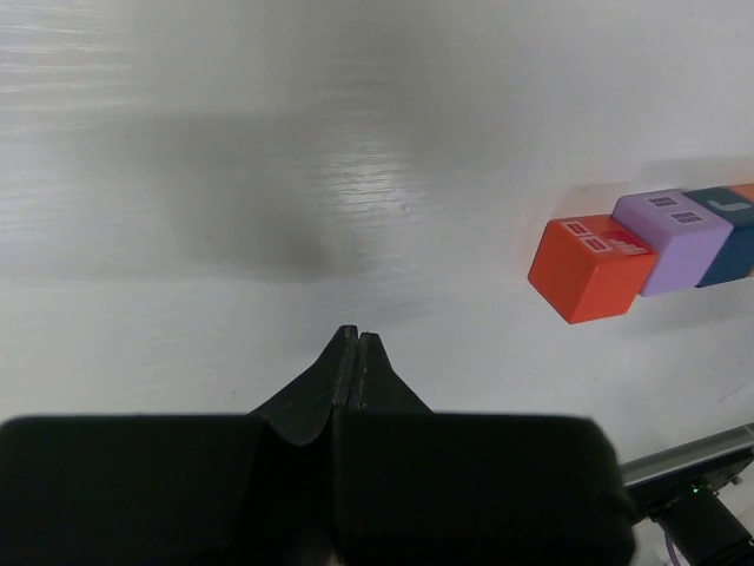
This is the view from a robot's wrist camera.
Query: The gripper's maximum opening is 60 mm. Is the red-orange block located at (590, 270) narrow enough to go between the fingers? True or false?
Result: True
Query: How far should the red-orange block located at (590, 270) move left/right, up/down and forward/back, in the camera's frame, to reach where the purple block located at (687, 236) is?
Result: Right: 37 mm, then up: 12 mm, then forward: 4 mm
